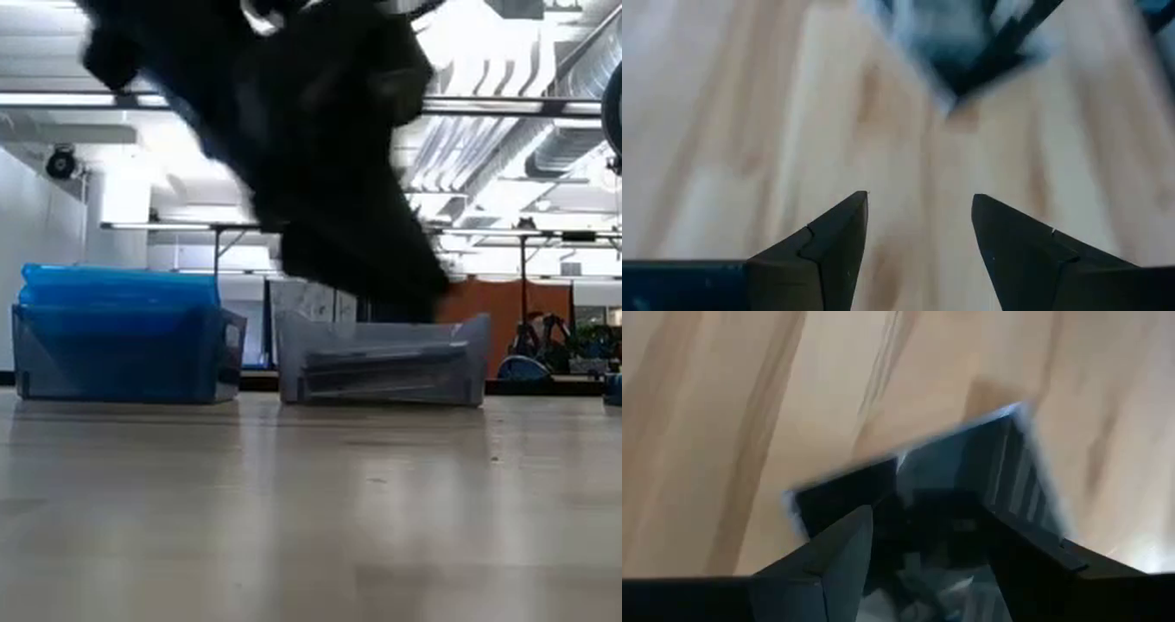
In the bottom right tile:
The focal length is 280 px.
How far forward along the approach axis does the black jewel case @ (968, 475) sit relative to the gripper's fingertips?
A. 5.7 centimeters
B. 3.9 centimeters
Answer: B.
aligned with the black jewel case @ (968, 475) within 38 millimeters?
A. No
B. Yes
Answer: B.
